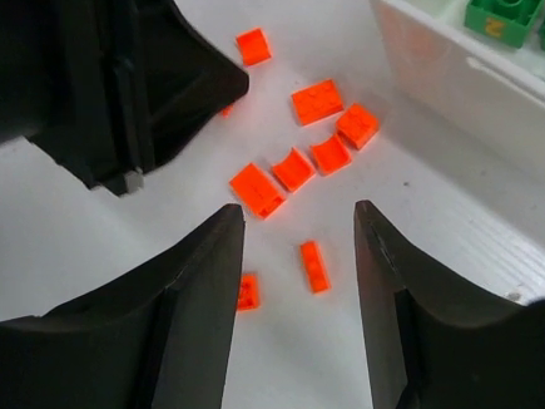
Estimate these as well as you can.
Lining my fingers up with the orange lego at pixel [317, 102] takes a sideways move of 0.7 centimeters right.
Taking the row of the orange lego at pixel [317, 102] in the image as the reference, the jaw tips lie below it.
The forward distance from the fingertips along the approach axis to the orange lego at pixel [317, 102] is 10.1 centimeters.
